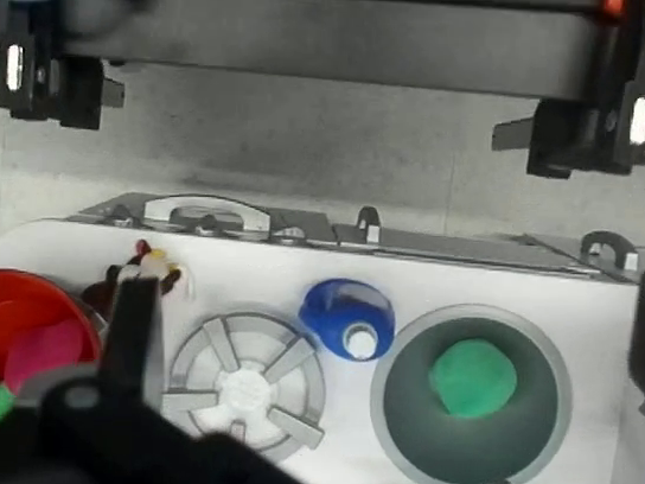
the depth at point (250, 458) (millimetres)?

96 mm

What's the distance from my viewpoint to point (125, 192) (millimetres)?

1182 mm

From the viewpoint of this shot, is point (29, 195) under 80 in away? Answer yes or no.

yes

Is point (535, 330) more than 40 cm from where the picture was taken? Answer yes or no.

yes

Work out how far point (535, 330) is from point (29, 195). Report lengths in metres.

0.742 m

